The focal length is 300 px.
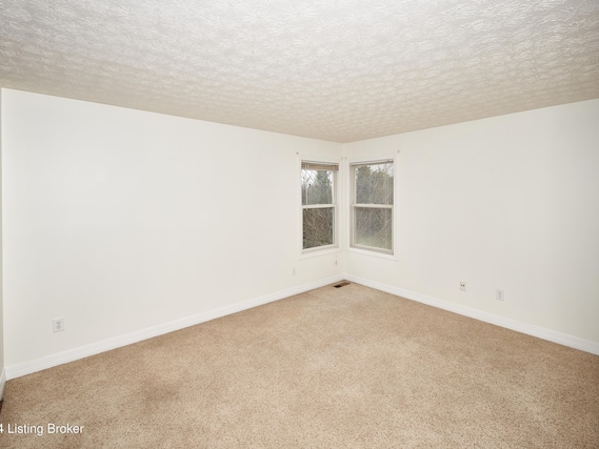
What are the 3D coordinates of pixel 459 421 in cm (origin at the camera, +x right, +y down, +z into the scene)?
(107, 132, 202)

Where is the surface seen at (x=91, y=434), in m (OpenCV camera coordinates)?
(-1.33, 1.35, 1.96)

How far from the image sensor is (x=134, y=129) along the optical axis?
124 inches

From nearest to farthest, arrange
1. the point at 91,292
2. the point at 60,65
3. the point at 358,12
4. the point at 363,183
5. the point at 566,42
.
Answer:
the point at 358,12 < the point at 566,42 < the point at 60,65 < the point at 91,292 < the point at 363,183

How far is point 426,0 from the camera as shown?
141 centimetres

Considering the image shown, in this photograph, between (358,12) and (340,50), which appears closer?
(358,12)

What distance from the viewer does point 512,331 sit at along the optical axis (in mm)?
3356

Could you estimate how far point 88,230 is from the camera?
116 inches

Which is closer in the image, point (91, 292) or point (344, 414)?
point (344, 414)

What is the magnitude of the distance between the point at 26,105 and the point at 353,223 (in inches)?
173

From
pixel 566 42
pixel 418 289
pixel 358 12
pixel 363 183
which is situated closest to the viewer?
pixel 358 12

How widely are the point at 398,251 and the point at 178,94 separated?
3541 mm

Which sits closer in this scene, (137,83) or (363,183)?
(137,83)

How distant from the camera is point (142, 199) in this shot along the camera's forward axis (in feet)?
10.6

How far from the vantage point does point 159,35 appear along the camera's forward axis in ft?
5.56

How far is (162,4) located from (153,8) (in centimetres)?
6

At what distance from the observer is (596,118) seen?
9.17ft

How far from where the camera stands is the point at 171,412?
2155 mm

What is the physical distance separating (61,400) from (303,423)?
1832 mm

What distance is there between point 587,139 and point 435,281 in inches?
87.3

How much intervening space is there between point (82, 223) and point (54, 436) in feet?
5.71

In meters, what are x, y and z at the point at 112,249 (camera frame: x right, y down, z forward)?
(-1.88, 0.25, 3.08)

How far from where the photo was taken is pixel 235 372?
2.63 m
